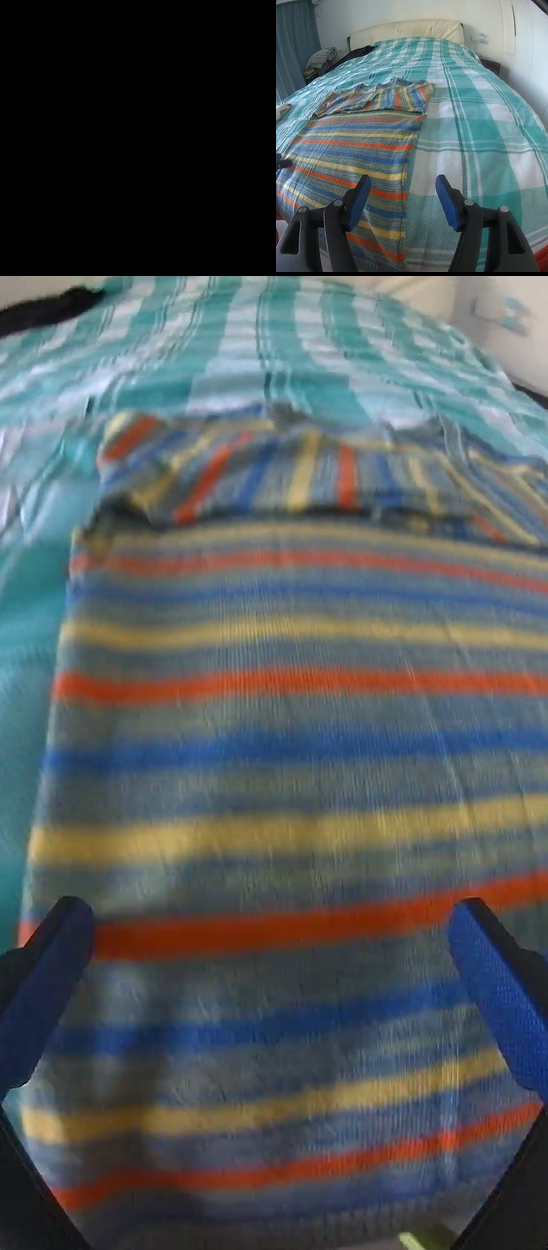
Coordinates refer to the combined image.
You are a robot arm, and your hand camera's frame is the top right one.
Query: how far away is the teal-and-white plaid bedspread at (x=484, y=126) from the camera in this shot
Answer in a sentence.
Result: The teal-and-white plaid bedspread at (x=484, y=126) sits about 244 mm away.
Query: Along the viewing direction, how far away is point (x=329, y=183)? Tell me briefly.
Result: Roughly 166 mm.
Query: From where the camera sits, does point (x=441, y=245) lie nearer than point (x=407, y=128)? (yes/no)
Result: yes
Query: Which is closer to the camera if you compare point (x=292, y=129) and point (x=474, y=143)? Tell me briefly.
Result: Going with point (x=474, y=143).
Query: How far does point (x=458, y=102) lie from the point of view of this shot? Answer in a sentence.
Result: It's about 317 mm away.
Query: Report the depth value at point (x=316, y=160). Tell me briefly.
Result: Somewhere near 203 mm.
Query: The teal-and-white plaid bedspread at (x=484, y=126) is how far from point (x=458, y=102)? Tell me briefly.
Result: Close to 103 mm.
